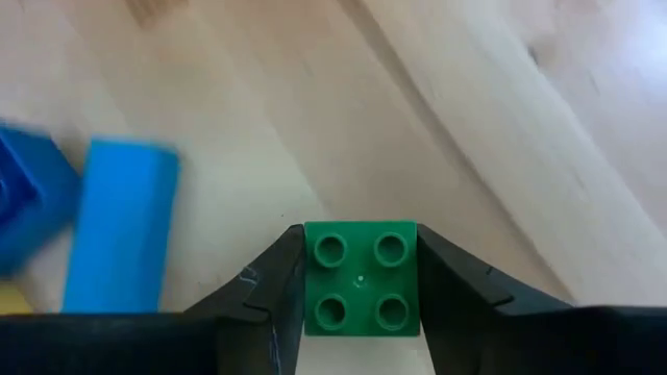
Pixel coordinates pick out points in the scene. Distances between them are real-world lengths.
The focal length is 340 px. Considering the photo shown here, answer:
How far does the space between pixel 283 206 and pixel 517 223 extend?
80 mm

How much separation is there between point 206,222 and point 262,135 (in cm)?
3.6

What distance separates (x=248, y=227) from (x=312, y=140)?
0.125ft

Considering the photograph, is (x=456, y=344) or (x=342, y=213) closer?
(x=456, y=344)

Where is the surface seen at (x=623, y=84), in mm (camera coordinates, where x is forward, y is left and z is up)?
(115, -100, 35)

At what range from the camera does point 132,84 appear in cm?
12.5

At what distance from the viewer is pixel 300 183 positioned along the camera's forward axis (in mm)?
119

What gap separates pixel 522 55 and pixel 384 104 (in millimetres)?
52

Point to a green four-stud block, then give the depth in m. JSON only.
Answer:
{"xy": [359, 276], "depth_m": 0.092}

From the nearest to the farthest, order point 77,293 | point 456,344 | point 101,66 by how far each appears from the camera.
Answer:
point 456,344 < point 77,293 < point 101,66

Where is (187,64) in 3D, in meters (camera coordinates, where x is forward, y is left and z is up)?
(0.125, 0.054, 0.045)

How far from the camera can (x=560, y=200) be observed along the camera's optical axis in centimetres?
11.4

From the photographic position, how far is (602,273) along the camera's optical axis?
112mm

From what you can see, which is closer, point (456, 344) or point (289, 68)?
point (456, 344)

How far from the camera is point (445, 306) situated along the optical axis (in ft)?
0.25

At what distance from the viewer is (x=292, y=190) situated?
0.12 metres

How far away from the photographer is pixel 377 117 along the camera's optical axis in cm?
11.9

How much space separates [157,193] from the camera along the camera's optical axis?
0.11 meters
